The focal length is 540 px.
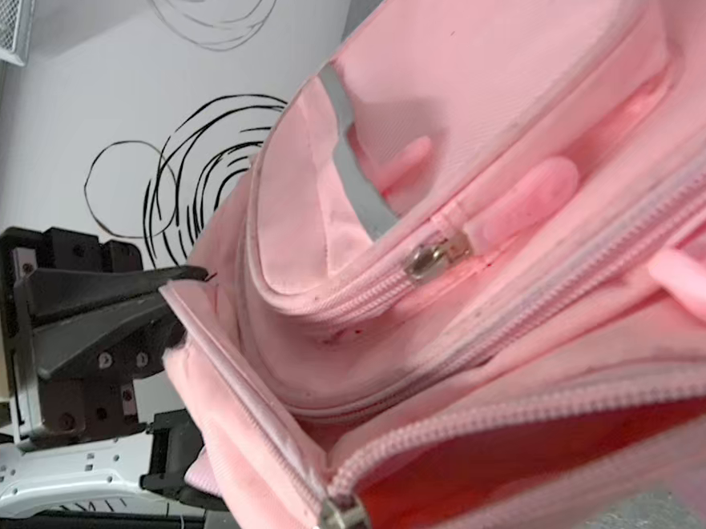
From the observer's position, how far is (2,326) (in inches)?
9.60

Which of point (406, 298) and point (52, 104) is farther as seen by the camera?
point (52, 104)

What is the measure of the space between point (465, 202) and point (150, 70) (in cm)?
69.5

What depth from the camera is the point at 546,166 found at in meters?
0.14

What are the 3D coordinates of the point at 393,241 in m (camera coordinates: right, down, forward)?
(0.011, -0.005, 0.150)

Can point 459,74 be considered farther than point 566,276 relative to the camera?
Yes

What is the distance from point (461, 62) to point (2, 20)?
64.4 centimetres

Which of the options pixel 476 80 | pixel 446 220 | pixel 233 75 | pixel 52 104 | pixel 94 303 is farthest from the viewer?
pixel 233 75

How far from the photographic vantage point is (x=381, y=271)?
5.96 inches

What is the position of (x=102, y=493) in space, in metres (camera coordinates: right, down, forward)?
(-0.227, 0.196, 0.465)

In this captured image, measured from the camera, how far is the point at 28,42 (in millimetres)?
679

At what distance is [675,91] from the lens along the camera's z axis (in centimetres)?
12.8

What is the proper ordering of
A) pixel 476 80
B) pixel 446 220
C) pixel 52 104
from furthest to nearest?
pixel 52 104, pixel 476 80, pixel 446 220

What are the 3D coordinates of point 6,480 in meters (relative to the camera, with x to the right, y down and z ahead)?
(-0.349, 0.205, 0.516)

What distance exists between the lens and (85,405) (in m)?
0.26

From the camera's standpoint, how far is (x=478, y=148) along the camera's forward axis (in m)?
0.15

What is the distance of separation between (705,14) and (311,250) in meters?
0.12

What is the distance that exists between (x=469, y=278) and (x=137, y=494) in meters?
0.42

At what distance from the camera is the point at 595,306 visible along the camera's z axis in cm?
11.3

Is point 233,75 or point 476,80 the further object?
point 233,75

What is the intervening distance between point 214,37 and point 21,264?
0.57 metres

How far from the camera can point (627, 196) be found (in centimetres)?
11.1

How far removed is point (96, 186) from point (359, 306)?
66.9cm
